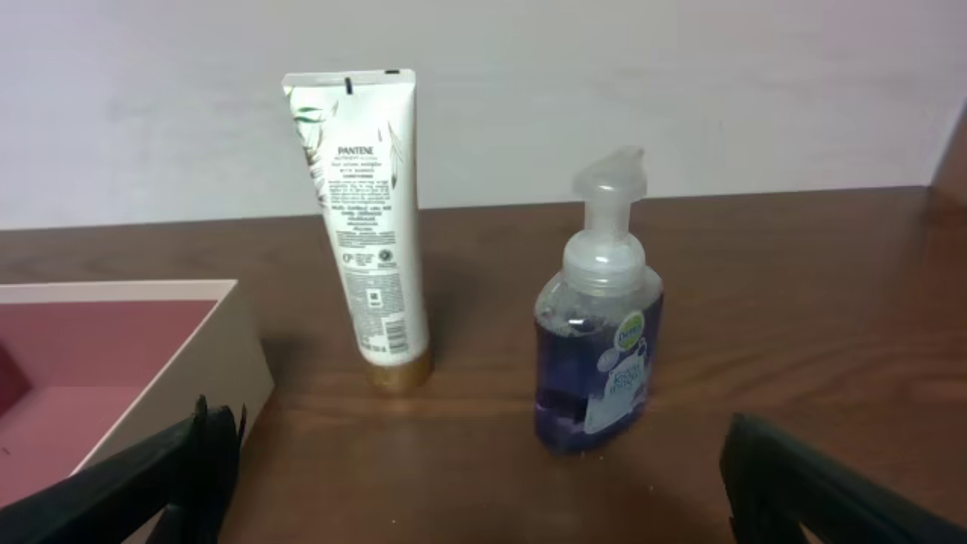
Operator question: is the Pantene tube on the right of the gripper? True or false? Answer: False.
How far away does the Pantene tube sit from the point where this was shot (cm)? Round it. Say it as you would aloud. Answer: Twenty-eight centimetres.
